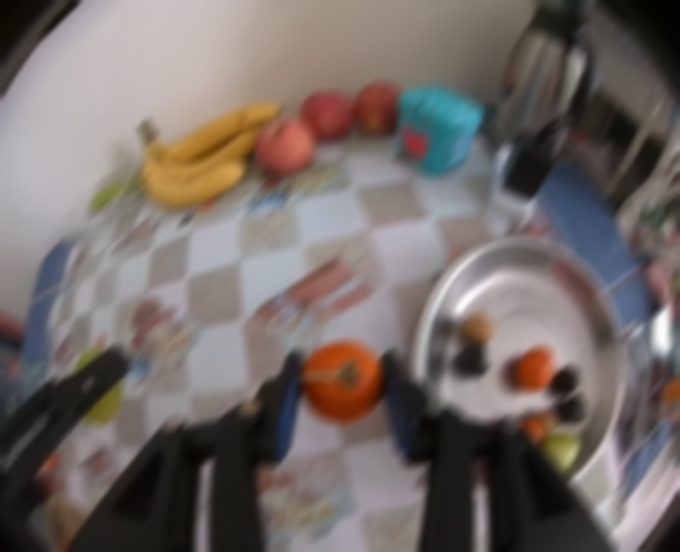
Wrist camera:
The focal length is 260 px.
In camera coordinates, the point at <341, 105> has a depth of 27.6 centimetres.
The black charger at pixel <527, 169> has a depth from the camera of 18.2 centimetres.
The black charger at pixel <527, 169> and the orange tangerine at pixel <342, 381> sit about 25.1 centimetres from each other.
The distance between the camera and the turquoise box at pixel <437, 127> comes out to 21.3 centimetres.
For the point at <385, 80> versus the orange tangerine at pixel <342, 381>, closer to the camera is the orange tangerine at pixel <342, 381>.
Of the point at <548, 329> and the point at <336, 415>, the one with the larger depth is the point at <548, 329>.
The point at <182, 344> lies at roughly 22.1 centimetres from the camera.
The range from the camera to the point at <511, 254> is 19.8 centimetres.
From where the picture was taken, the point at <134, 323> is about 23.7 centimetres away.
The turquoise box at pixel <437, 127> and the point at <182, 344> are 33.6 centimetres apart.
